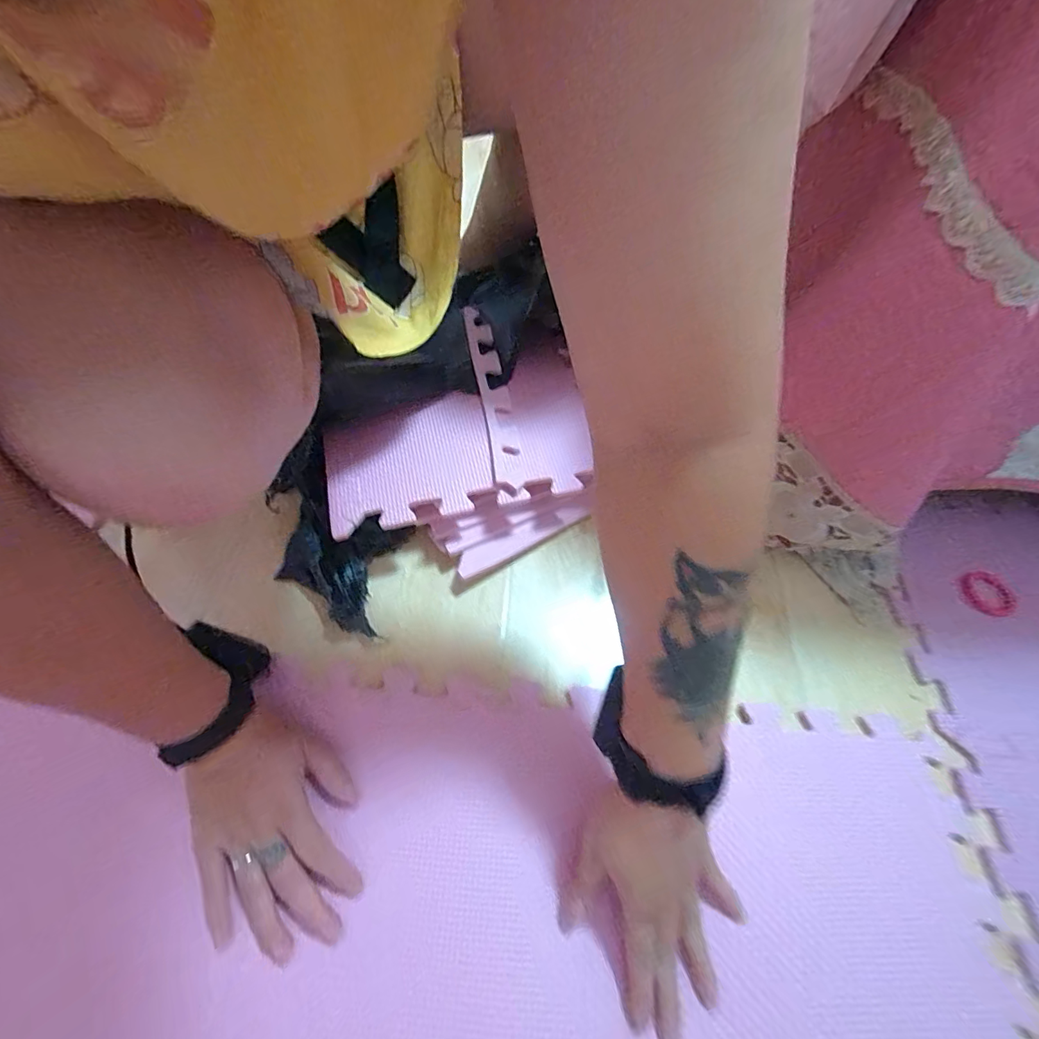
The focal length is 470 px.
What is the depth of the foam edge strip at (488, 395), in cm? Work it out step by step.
Opposite edges: (473, 307), (502, 489)
Physical size ≈ 20.7 cm
Size in the image = sqrt((502 - 473)^2 + (489 - 307)^2) = 184 px
Distance = focal length * physical size / size in the image = 470 * 20.7 / 184 = 52.9 cm
